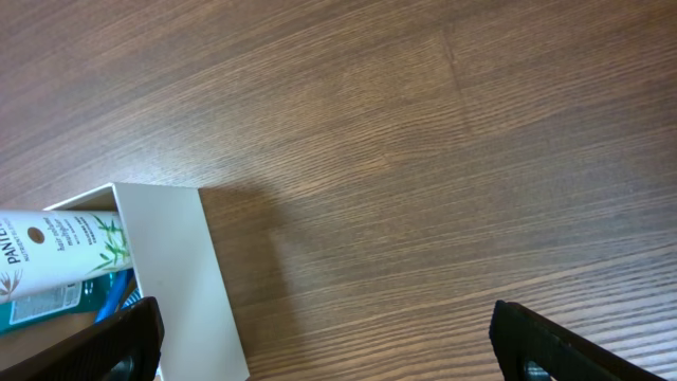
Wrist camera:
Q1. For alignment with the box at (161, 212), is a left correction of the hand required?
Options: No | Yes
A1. Yes

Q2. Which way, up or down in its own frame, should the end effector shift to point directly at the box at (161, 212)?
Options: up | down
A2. down

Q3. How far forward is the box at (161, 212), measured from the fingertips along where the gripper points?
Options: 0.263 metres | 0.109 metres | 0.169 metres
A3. 0.169 metres

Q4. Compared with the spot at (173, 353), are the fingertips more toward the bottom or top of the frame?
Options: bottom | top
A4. top

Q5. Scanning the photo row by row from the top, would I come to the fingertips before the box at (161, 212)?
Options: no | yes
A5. no

